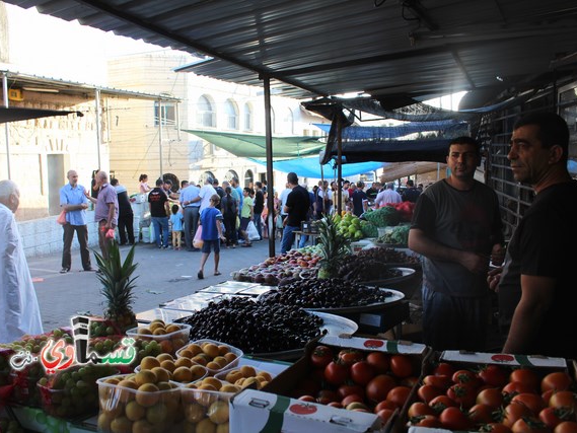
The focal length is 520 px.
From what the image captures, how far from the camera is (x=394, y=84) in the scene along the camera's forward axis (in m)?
7.79

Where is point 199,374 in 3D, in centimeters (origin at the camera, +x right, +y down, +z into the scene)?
(-42, 74, 243)

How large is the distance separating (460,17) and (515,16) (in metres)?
0.45

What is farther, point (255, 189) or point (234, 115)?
point (234, 115)

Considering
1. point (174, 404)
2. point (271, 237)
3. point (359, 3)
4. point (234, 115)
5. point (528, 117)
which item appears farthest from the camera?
point (234, 115)

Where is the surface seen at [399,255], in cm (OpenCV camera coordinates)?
(129, 45, 610)

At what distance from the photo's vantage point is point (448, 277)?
12.5 feet

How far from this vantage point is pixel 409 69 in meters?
6.74

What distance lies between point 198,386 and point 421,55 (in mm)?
4616

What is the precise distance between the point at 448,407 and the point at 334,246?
352cm

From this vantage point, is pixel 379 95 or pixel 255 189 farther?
pixel 255 189

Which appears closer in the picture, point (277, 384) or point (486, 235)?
point (277, 384)

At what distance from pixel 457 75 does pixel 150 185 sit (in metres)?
22.3

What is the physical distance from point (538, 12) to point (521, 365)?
3.40 meters

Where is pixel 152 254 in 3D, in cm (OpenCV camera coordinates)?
(-387, 107, 1480)

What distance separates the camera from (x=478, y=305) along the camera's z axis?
381 cm

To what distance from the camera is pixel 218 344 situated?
2877 millimetres

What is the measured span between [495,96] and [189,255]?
343 inches

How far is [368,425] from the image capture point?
1.56 metres

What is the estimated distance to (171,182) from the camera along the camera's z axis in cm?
1994

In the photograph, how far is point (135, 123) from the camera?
1123 inches

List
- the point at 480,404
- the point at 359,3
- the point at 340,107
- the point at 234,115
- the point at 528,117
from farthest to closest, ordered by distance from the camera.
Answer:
1. the point at 234,115
2. the point at 340,107
3. the point at 359,3
4. the point at 528,117
5. the point at 480,404

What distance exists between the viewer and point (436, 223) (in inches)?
153
